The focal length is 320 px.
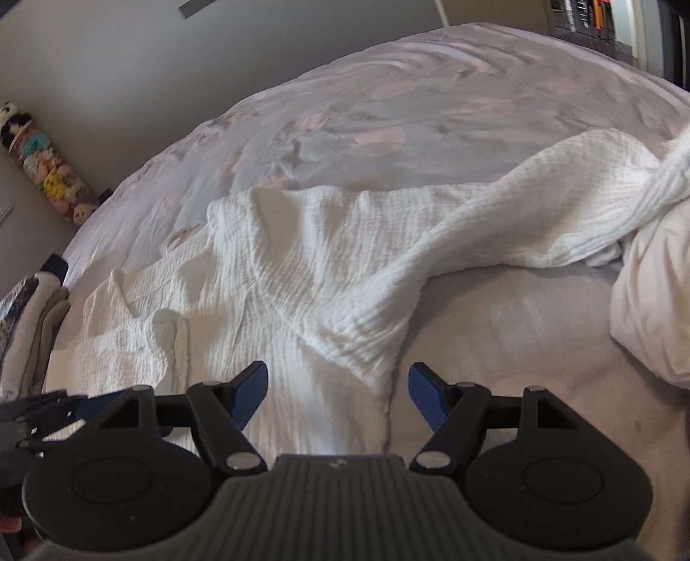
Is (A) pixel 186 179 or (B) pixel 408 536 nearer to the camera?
(B) pixel 408 536

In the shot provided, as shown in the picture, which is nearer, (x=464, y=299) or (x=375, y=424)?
(x=375, y=424)

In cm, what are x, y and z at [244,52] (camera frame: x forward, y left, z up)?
(128.2, 49.2, 122.8)

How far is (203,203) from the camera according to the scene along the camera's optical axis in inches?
18.10

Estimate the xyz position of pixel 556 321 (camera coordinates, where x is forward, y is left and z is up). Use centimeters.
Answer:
(16.5, -13.2, -1.8)

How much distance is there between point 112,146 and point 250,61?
1.014 meters

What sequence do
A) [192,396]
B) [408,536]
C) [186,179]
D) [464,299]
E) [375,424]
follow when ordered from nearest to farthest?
[408,536]
[192,396]
[375,424]
[464,299]
[186,179]

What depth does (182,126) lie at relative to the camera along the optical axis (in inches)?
60.09

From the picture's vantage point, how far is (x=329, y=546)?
0.037 metres

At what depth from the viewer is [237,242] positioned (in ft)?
1.059

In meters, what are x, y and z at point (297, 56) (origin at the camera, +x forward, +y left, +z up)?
(1.329, 0.219, 1.202)

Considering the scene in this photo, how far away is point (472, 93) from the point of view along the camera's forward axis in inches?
14.06

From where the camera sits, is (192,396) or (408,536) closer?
(408,536)

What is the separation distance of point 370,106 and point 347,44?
1.293 meters

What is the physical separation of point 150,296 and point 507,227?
0.399 m

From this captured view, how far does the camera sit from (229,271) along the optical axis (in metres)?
0.307

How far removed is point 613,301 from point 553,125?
0.235m

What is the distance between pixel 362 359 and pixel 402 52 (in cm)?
75.1

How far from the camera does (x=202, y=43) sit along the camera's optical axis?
120.0 centimetres

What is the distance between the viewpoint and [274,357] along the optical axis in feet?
0.734

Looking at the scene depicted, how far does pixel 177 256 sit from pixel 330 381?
1.007ft

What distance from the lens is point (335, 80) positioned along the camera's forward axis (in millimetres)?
621

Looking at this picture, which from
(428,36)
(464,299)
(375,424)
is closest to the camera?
(375,424)
